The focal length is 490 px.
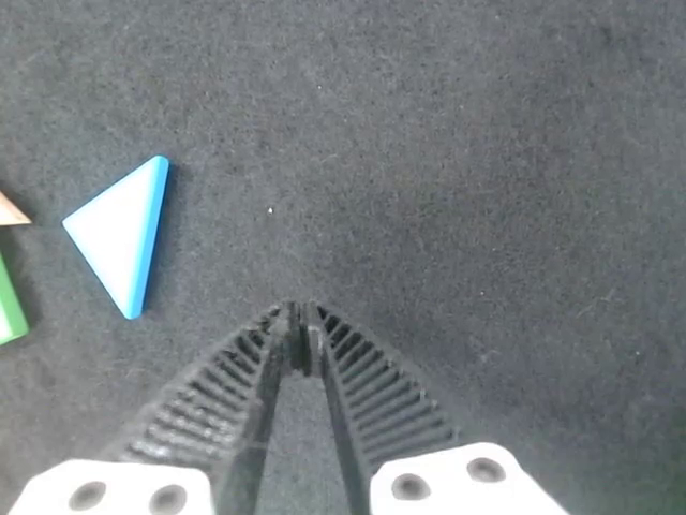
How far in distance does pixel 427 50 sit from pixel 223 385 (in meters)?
0.108

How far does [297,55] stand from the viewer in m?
0.145

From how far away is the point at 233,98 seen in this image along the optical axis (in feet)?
0.480

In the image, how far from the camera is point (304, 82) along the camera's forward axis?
0.474 feet

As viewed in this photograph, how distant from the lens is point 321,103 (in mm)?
144

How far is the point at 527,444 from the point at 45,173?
16.4cm

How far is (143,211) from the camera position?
0.141m

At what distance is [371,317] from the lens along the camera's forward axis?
142 millimetres

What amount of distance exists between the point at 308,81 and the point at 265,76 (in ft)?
0.043

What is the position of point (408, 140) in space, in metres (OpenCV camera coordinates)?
(0.021, -0.032, 0.142)

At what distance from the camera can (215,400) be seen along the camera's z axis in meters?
0.091

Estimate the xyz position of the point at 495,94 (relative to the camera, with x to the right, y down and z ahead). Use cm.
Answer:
(4.6, -4.4, 14.0)

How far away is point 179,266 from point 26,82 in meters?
0.075

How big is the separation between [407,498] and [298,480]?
0.257 ft

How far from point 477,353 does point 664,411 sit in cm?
5.4

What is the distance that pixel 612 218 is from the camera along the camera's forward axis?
0.453 feet

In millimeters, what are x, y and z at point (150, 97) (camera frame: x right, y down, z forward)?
(-56, -46, 148)

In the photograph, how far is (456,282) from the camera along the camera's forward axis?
141 millimetres
